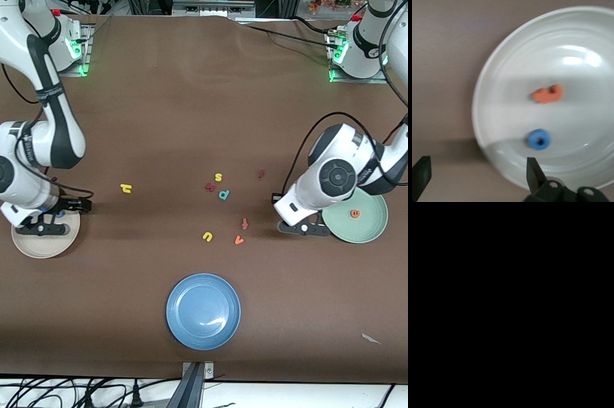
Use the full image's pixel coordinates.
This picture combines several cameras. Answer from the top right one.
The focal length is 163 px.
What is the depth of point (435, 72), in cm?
18.6
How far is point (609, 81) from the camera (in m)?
0.17
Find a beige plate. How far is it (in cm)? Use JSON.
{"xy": [502, 76], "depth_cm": 17.1}
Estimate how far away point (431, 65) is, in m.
0.18
